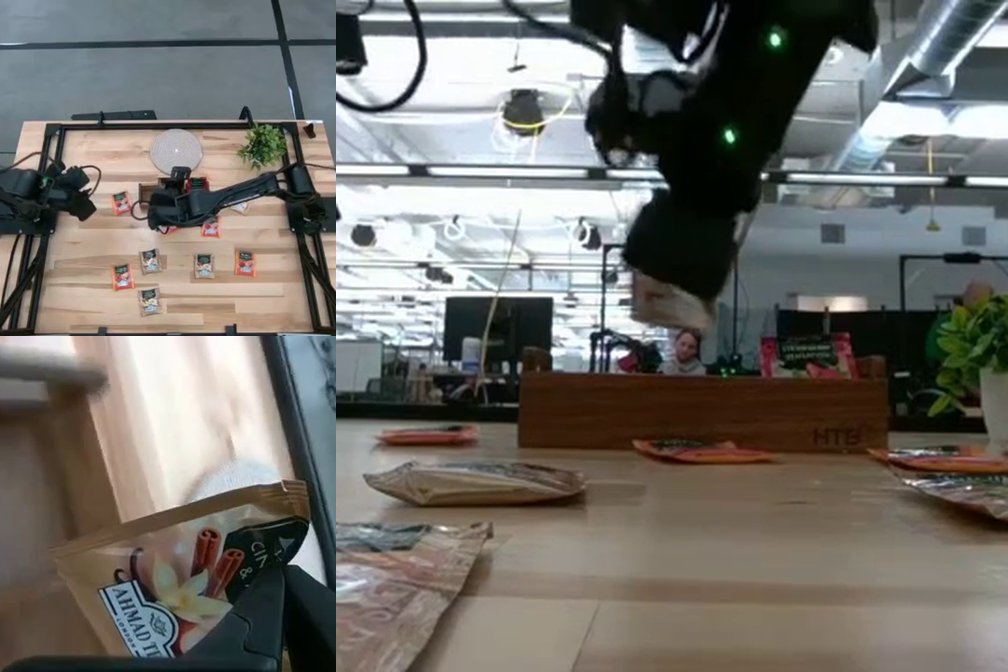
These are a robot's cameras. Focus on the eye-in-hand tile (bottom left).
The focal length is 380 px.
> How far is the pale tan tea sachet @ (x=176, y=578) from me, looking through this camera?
around 108 mm
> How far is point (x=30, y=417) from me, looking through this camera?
around 205 mm
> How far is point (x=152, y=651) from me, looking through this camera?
around 114 mm
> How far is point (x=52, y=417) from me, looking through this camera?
around 188 mm
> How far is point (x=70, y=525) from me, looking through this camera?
around 210 mm
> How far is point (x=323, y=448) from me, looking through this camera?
around 2279 mm
